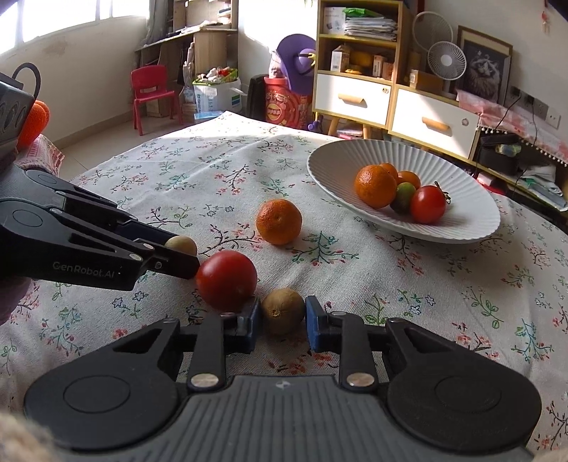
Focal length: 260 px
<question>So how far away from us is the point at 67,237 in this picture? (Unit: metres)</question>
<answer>I'd estimate 0.090 metres.</answer>
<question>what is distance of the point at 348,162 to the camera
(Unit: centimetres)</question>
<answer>That's 28.1 centimetres.</answer>
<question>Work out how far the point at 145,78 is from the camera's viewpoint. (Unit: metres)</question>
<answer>It's 1.475 metres away.</answer>
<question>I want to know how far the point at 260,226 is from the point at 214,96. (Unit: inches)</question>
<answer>Straight line: 58.0 inches.</answer>
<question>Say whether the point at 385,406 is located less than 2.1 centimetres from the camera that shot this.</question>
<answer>no</answer>
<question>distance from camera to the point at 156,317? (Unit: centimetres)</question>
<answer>That's 15.4 centimetres.</answer>
